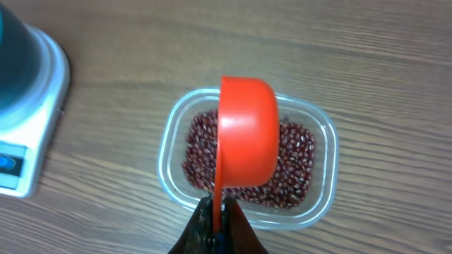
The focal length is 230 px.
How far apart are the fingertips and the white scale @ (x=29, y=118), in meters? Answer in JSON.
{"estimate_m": 0.323}

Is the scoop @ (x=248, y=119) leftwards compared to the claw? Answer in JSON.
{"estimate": false}

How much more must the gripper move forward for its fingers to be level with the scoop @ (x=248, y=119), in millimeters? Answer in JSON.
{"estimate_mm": 22}

